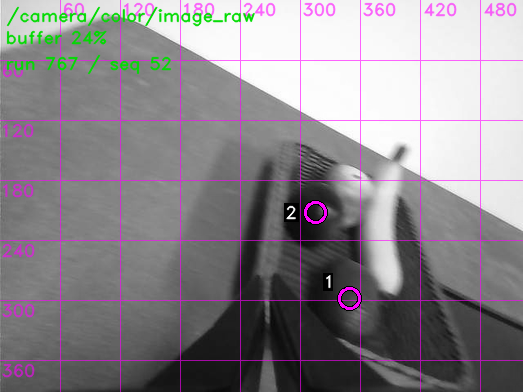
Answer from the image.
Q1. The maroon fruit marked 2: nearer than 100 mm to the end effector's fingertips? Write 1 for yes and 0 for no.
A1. 0

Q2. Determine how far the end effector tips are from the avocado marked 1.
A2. 197 mm

